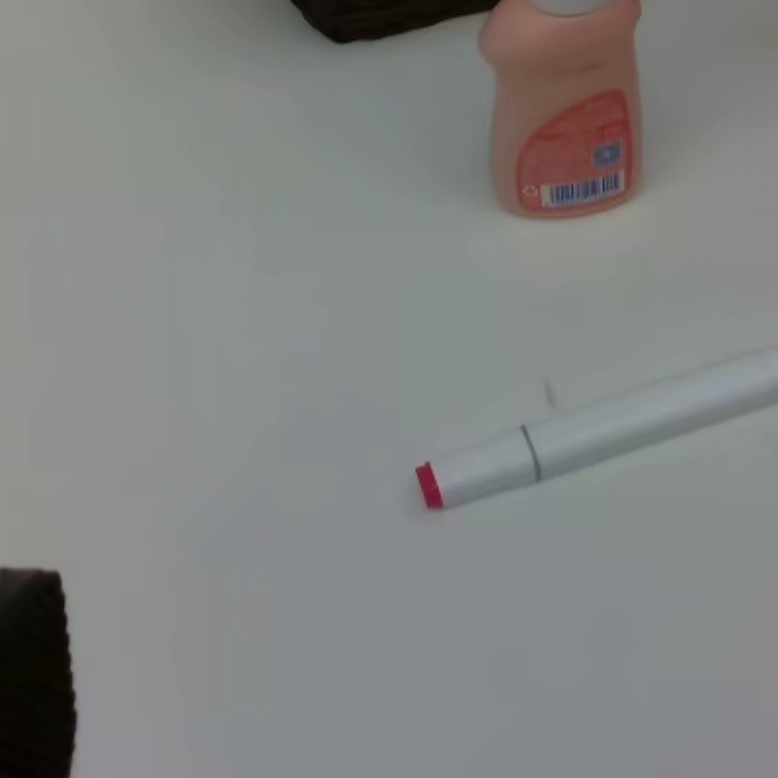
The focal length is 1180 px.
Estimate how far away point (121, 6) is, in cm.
53.8
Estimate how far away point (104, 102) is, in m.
0.505
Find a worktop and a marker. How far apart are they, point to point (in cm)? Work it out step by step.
Worktop: pixel (71, 328), depth ≈ 43.9 cm
Marker: pixel (648, 416), depth ≈ 38.3 cm
Gap across the image ≈ 20.3 cm
Depth gap = 43.9 − 38.3 = 5.6 cm
Total distance = √(gap across the image² + depth gap²) = √(20.3² + 5.6²) = 21.1 cm
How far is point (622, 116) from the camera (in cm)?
41.2
